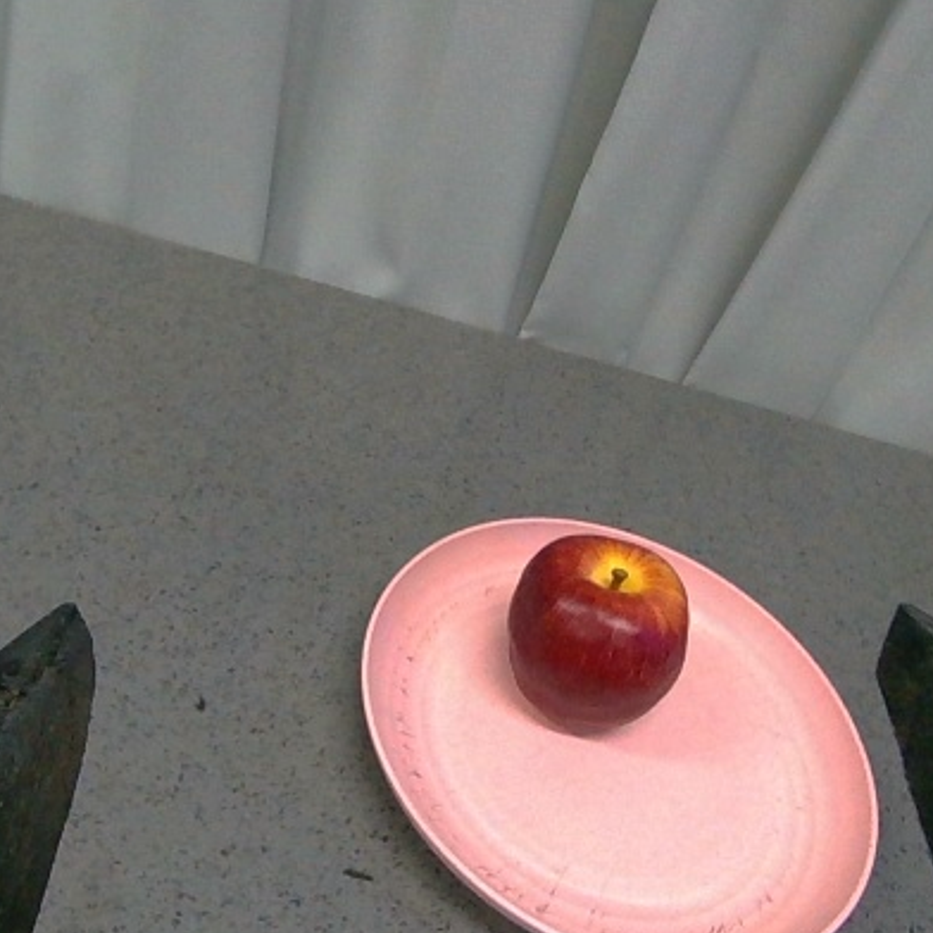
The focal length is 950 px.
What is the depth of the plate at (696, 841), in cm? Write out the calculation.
True size: about 21.9 cm
Edge pixels: (394, 581), (843, 918)
Apparent size = sqrt((843 - 394)^2 + (918 - 581)^2) = 561 px
Depth = focal length * true size / apparent size = 950 * 21.9 / 561 = 37.1 cm
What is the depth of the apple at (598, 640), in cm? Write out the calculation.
True size: about 8.2 cm
Edge pixels: (598, 534), (598, 729)
Apparent size = 729 - 534 = 195 px
Depth = focal length * true size / apparent size = 950 * 8.2 / 195 = 39.9 cm
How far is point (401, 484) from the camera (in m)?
0.538
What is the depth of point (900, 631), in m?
0.097
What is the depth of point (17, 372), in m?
0.547
